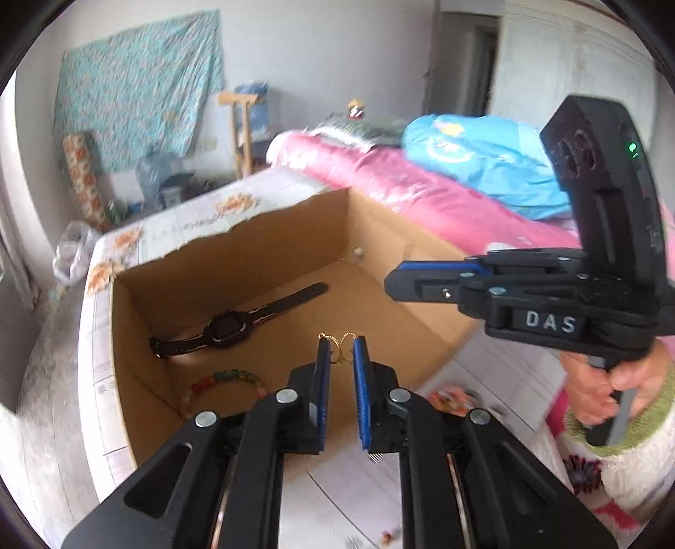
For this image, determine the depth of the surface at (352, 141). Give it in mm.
Somewhere near 732 mm.
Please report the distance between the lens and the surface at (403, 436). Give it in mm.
Roughly 67 mm from the viewpoint.
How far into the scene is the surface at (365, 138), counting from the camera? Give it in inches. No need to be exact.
28 in.
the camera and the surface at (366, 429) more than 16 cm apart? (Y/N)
N
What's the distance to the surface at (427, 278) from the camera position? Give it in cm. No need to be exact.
The camera is 13 cm from the surface at (427, 278).
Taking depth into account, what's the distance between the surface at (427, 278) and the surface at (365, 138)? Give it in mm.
741 mm or so.
